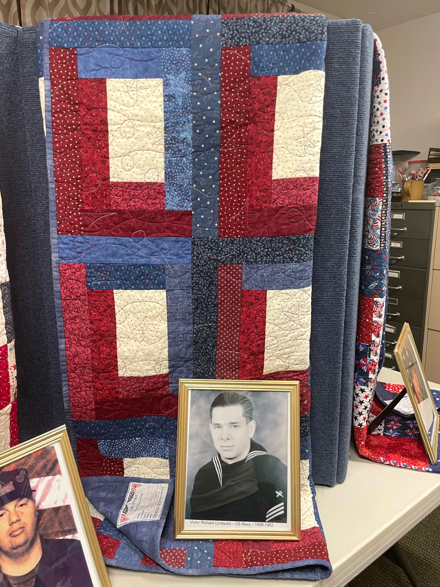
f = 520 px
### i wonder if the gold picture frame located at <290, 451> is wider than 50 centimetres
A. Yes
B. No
B

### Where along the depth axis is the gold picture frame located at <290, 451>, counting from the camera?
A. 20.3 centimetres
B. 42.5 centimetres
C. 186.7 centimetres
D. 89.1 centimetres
D

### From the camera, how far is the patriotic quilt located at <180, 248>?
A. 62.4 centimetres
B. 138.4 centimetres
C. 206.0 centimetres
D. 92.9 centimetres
D

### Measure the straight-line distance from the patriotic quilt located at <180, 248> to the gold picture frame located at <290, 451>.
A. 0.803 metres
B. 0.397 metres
B

